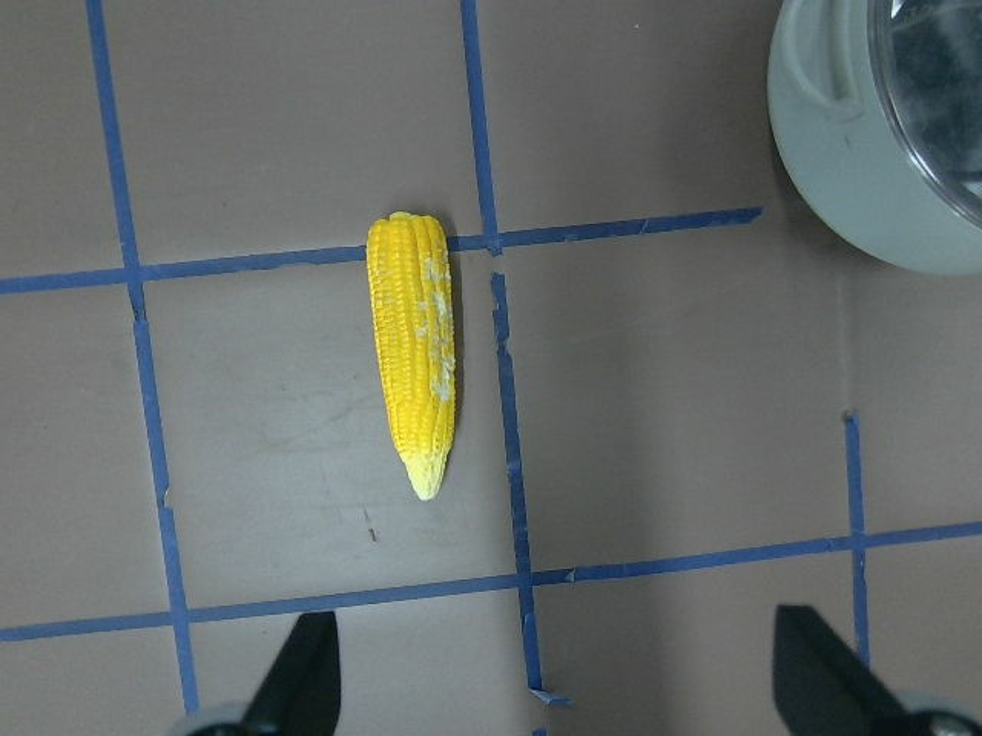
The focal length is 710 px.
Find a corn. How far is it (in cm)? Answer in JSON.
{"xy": [407, 244], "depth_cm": 43.9}
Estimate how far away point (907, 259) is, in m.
0.43
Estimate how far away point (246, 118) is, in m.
0.47
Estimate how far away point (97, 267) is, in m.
0.48
